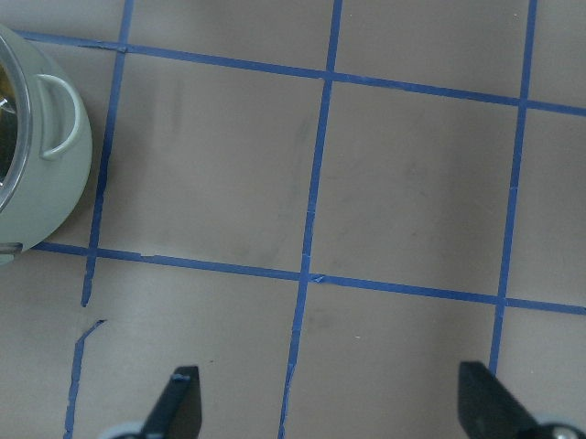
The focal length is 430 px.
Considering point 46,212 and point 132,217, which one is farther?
point 132,217

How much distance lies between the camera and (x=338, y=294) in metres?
0.495

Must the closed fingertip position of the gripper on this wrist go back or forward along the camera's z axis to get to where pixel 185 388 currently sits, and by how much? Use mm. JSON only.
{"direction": "back", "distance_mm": 31}

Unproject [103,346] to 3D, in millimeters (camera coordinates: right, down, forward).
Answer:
(-217, 143, 485)

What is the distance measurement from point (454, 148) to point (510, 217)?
10.5 centimetres

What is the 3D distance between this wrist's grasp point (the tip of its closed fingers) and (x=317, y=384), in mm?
359

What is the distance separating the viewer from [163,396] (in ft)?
0.408

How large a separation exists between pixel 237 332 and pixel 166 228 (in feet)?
0.478

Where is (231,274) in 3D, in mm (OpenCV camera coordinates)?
(-73, 62, 491)

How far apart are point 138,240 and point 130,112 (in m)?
0.147

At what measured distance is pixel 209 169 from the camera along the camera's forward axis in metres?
0.490

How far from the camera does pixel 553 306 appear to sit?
505mm

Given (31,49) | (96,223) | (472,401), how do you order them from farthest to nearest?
(96,223) → (31,49) → (472,401)

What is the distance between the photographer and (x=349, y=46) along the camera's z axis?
1.630 ft

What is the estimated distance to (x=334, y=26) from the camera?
497 mm

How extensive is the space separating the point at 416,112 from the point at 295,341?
0.303 meters

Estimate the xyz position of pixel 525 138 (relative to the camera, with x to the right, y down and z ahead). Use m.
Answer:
(0.275, -0.098, 0.504)

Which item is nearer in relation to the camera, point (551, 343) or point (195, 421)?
point (195, 421)

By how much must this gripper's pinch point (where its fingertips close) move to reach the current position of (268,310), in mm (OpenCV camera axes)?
(-42, 46, 332)

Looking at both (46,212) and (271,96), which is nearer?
(46,212)

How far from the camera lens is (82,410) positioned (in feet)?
1.585

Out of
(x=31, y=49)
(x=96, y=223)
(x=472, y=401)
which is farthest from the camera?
(x=96, y=223)

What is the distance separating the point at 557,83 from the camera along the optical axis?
506 millimetres

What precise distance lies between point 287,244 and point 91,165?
0.241 meters

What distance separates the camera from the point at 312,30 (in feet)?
1.626

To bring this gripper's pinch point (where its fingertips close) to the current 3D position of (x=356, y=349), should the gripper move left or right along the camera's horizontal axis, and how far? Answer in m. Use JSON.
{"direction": "right", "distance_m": 0.061}

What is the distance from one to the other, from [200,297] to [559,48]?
0.519 metres
